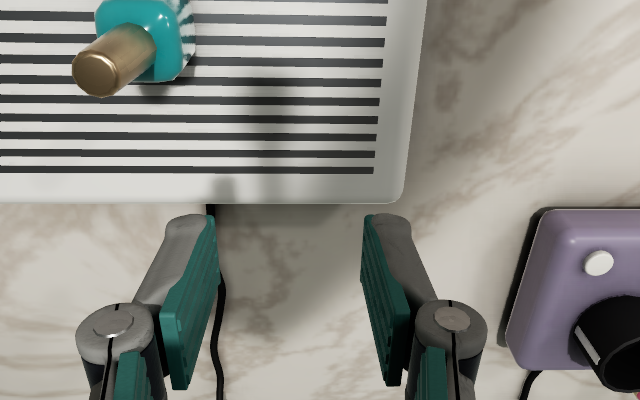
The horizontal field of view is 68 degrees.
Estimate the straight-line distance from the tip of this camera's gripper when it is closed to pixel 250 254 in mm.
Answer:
218

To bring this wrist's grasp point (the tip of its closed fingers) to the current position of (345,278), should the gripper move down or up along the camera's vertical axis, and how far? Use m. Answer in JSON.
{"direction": "down", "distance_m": 0.039}

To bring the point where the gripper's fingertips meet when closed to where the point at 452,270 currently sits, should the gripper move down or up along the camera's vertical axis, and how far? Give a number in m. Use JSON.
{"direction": "down", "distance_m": 0.033}

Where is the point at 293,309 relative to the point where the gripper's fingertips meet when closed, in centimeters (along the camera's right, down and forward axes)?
(-1.3, 6.6, 24.2)

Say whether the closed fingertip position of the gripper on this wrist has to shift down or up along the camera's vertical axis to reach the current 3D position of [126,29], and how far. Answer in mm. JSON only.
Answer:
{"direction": "up", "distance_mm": 81}

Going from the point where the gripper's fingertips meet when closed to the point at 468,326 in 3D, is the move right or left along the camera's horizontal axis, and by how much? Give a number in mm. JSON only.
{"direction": "right", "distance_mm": 39}

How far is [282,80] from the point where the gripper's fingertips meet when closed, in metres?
0.12

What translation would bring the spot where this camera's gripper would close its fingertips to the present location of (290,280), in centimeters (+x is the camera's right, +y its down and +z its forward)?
(-1.4, 4.1, 22.7)

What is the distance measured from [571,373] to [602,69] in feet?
0.92

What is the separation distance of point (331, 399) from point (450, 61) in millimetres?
316

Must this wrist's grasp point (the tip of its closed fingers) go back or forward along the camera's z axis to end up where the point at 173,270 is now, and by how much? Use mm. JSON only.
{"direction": "back", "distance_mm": 21}

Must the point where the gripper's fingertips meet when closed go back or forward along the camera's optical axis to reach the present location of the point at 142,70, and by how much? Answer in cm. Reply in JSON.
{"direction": "forward", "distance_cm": 3.2}

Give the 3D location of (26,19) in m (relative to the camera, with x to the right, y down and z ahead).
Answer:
(-0.130, -0.080, 0.209)

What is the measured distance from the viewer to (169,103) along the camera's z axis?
9.07 inches

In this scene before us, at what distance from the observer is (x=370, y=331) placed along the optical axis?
1.286 feet

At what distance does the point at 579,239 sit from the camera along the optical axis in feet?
0.97

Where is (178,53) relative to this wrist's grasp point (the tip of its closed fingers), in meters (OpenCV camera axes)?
(-0.046, -0.078, 0.049)

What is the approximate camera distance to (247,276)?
35.8 centimetres

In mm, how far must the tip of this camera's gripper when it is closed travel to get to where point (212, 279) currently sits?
23

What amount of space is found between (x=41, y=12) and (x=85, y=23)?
1.8cm
